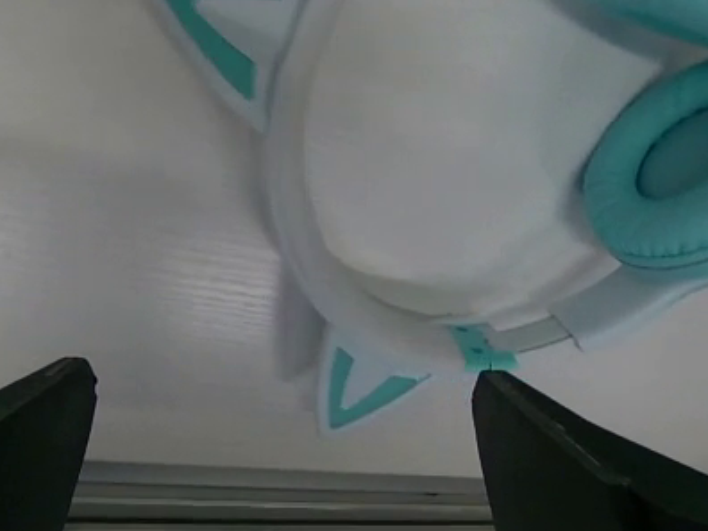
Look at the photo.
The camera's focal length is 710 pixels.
what is distance of the surface at (x=365, y=299) to the camera
A. 0.456m B. 0.154m C. 0.265m
C
Distance of the surface at (x=703, y=195) from camera < 0.5m?
A. Yes B. No
A
Range to the surface at (x=574, y=301)?
A. 0.564m B. 0.296m
B
